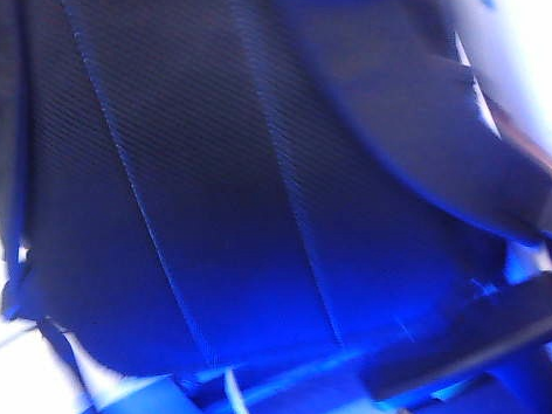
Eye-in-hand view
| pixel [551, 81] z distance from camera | 508 mm |
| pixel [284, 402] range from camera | 1494 mm |
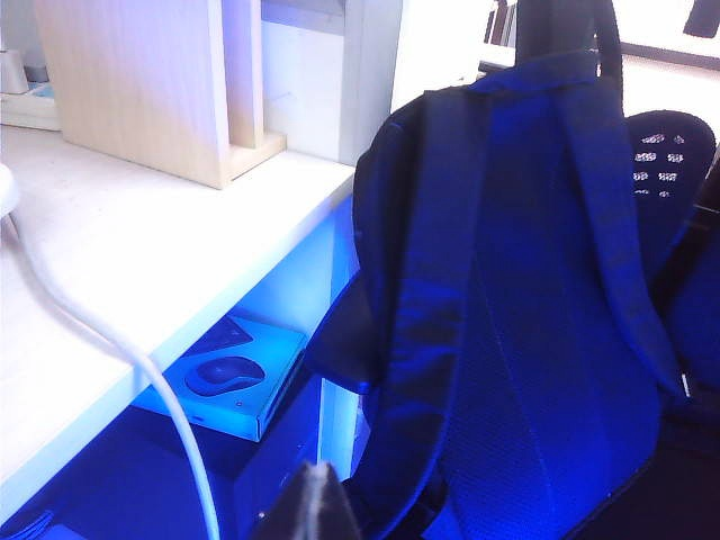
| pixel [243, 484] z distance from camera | 605 mm |
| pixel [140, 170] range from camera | 511 mm |
